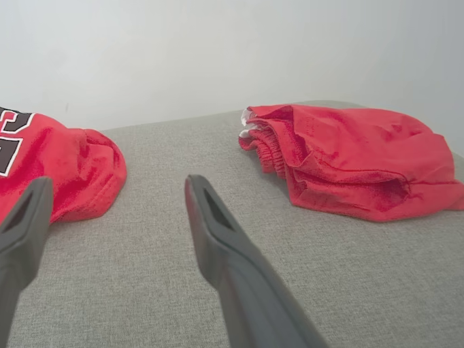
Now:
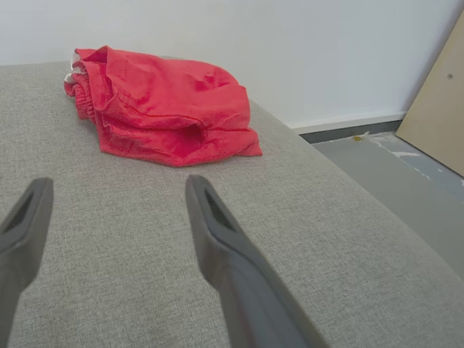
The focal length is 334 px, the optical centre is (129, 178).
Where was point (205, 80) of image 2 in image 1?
[393, 129]
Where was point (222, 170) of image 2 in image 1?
[431, 226]
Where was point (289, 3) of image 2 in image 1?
[460, 32]
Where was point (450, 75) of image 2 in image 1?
out of view
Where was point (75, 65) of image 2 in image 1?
[250, 121]
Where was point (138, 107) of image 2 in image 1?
[331, 162]
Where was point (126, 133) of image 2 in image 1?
[322, 188]
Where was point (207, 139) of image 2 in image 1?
[411, 194]
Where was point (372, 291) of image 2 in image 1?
out of view
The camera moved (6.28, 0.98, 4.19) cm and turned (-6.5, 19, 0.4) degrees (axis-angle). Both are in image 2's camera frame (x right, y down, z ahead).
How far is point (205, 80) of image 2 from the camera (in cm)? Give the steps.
Same point in image 1: (393, 129)
Lens distortion: too large to triangulate
Depth by eye ≈ 32.6 cm
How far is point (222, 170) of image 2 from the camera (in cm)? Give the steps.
Same point in image 1: (431, 226)
Lens distortion: too large to triangulate
Depth by eye ≈ 27.4 cm
